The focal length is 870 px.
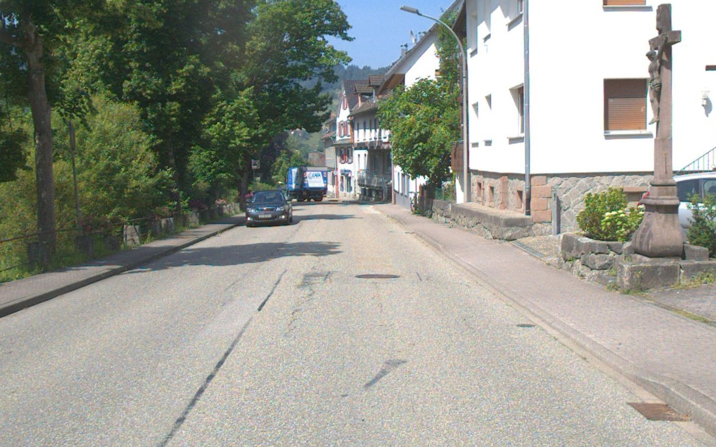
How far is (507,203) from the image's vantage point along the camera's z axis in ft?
80.0

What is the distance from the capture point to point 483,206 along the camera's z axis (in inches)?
1078

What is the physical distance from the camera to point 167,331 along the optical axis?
9.72m

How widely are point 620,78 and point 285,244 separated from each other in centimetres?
992

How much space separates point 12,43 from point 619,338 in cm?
1400

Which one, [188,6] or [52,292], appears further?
[188,6]

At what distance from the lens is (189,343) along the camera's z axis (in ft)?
29.3

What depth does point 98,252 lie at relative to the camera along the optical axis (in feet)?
68.9

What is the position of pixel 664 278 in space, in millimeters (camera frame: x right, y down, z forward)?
(4284, 734, 12023)

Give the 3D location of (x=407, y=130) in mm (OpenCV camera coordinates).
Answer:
(2116, -3747, 36612)

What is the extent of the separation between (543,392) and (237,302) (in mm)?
6255

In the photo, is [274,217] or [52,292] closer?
[52,292]

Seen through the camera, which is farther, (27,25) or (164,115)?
(164,115)

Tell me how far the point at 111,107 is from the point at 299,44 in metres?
35.5

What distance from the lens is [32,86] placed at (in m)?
18.0

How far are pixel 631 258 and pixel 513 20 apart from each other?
11830 mm

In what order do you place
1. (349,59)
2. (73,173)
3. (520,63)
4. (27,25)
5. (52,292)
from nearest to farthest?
(52,292) < (27,25) < (520,63) < (73,173) < (349,59)

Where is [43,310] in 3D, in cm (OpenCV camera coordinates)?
(-441, 116, 1233)

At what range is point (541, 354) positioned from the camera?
8216mm

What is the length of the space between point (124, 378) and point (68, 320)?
13.3ft

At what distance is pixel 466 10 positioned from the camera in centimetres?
3080

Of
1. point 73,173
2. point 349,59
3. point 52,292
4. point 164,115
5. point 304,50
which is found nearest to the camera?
point 52,292

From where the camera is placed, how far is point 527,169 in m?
21.5
